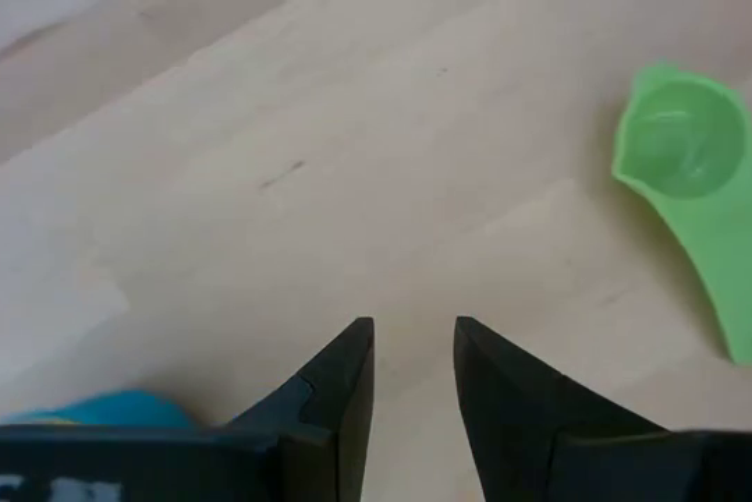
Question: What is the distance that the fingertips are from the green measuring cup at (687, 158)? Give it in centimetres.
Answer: 16.6 cm

